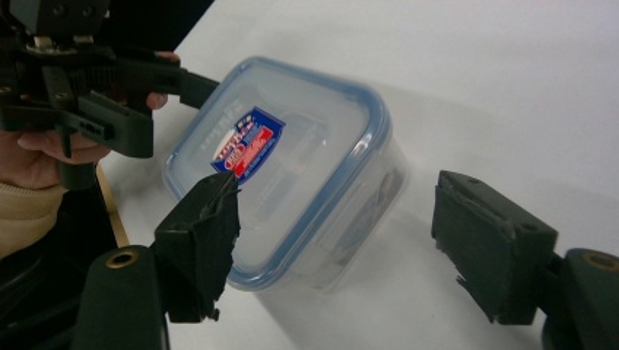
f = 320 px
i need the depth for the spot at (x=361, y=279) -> The depth is 144 millimetres.
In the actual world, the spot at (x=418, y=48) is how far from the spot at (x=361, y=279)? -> Straight line: 135 millimetres.
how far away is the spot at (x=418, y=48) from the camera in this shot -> 186 millimetres, roughly.
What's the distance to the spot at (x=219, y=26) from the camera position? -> Roughly 371 millimetres.
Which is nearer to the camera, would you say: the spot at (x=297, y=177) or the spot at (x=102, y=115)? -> The spot at (x=297, y=177) is closest.
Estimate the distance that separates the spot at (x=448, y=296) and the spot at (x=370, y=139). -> Roughly 68 millimetres in a straight line.
